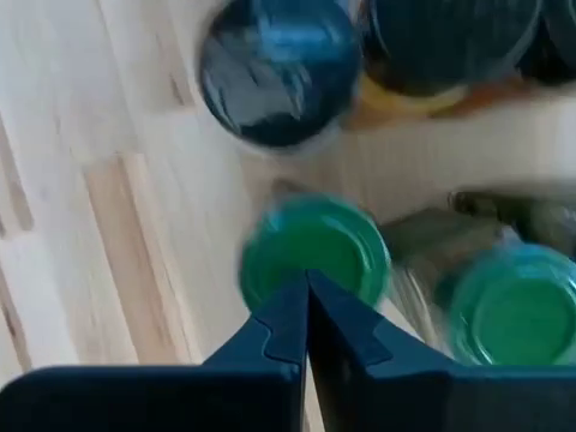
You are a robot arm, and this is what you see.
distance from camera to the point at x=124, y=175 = 26cm
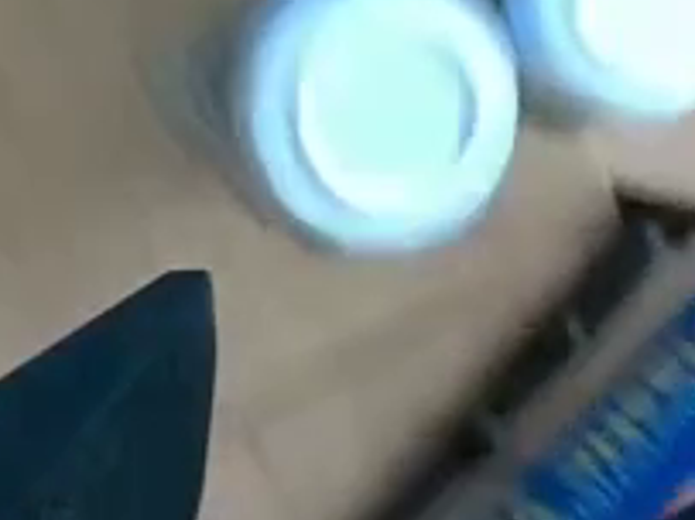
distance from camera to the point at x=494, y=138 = 18cm
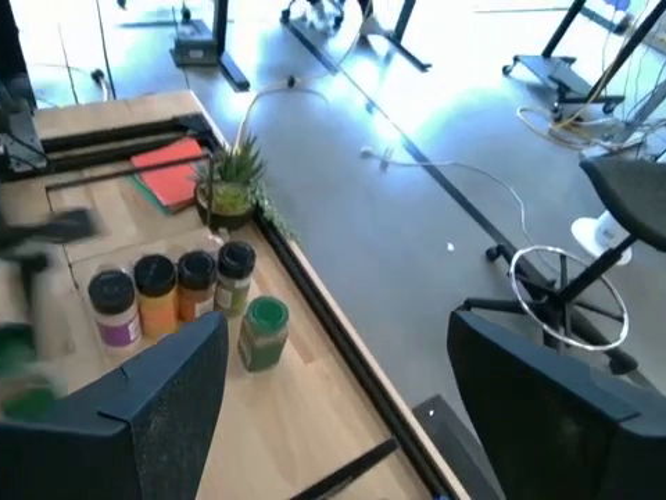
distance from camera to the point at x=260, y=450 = 49cm
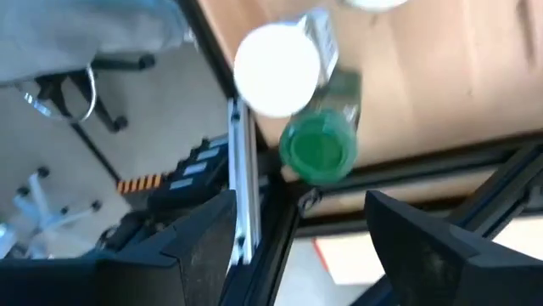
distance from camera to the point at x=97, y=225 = 182cm
